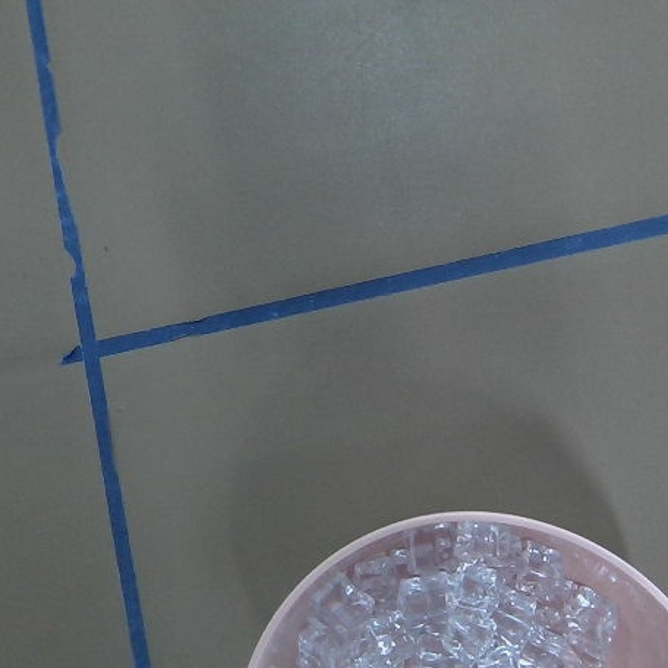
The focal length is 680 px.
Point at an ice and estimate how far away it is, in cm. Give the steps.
Pixel: (457, 630)
Edges: (311, 612), (615, 612)
Apparent size = 615 - 311 = 304 px
Real size ≈ 14.4 cm
Distance = focal length * real size / apparent size = 680 * 14.4 / 304 = 32.2 cm
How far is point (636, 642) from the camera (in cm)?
31.6
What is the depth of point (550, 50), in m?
0.373
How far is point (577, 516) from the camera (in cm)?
36.2
